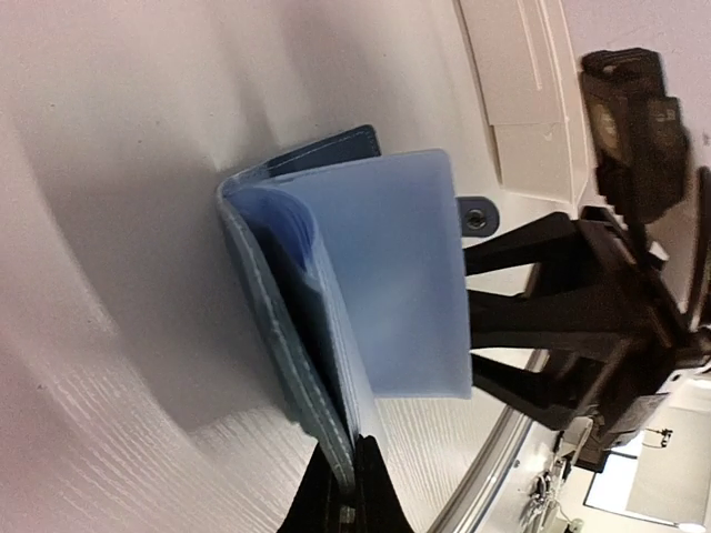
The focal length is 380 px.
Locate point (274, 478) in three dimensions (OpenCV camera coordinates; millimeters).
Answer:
(-31, 95, 145)

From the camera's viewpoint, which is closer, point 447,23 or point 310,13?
point 310,13

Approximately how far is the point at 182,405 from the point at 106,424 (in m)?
0.028

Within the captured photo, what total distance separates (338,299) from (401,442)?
156 mm

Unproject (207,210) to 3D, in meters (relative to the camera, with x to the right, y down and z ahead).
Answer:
(-0.045, -0.016, 0.116)

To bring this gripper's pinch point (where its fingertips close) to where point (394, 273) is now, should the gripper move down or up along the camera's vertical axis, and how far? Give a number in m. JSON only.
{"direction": "up", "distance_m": 0.049}

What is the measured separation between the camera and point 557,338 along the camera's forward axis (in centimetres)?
11.0

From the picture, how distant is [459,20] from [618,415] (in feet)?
0.862

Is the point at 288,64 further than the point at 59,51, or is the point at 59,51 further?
the point at 288,64

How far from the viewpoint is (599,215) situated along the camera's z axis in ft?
0.498

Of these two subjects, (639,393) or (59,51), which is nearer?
(59,51)

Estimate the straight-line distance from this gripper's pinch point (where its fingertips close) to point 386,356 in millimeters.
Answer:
36

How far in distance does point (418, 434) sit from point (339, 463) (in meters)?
0.177

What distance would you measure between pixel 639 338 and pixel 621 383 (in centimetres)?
1.9

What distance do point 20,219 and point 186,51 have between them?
72 millimetres

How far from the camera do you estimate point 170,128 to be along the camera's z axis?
0.340ft

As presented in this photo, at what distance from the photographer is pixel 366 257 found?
0.347 ft

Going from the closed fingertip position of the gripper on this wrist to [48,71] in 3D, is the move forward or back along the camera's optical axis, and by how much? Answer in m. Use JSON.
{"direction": "back", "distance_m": 0.020}

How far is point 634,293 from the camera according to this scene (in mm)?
109

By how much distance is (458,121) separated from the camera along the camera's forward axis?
0.230 m

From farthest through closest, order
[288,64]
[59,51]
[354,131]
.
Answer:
[354,131], [288,64], [59,51]

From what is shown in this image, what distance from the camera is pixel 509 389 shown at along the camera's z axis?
0.137 m

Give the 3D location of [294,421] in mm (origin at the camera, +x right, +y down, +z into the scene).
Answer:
(-21, 69, 151)

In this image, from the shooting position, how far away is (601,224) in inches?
5.63

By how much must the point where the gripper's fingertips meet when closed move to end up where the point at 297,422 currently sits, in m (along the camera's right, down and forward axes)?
(-0.020, 0.017, 0.059)

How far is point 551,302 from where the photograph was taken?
118 millimetres

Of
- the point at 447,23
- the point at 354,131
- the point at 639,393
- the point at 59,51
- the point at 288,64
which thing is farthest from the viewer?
the point at 447,23
